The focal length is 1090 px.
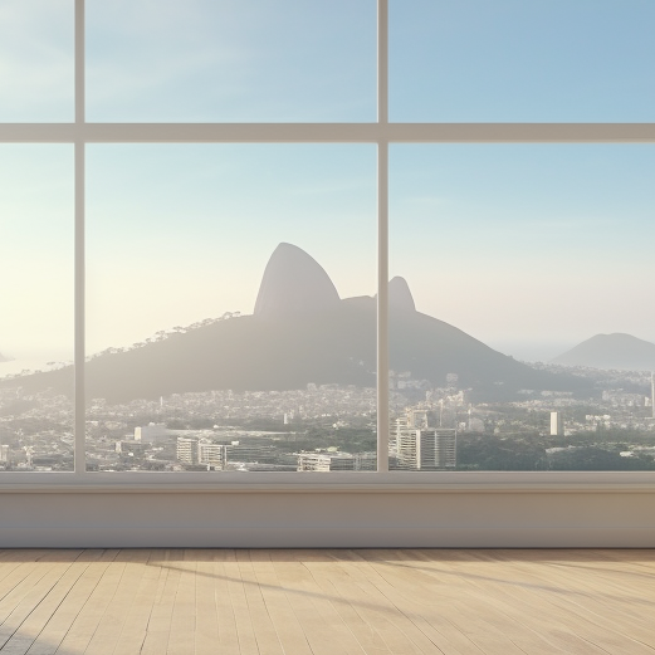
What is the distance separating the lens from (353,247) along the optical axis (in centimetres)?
592

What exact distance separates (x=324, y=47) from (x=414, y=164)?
791 mm

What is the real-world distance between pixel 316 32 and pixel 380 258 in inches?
49.9

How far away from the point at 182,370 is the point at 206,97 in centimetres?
147

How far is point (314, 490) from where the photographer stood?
18.5 ft

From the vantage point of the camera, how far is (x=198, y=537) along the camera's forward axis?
5.54 metres

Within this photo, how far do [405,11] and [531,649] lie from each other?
3.75 m

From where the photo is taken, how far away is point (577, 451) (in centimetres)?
596

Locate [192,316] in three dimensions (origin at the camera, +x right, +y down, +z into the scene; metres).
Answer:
(-0.73, -0.06, 5.84)

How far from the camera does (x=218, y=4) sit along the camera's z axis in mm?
5870

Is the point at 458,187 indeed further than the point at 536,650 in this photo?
Yes

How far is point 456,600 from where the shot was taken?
416cm

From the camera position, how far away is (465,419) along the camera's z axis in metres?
5.93

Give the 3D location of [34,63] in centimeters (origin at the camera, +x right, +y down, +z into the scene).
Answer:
(-157, -141, 576)

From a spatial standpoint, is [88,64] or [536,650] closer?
[536,650]

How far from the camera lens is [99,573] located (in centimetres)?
465

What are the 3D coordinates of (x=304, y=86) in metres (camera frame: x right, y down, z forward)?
(-0.13, -1.30, 5.93)

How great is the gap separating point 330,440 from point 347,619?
6.97ft

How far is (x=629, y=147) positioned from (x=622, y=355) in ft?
3.67

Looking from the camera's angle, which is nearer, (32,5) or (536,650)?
(536,650)

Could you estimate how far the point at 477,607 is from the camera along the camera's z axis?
4012mm
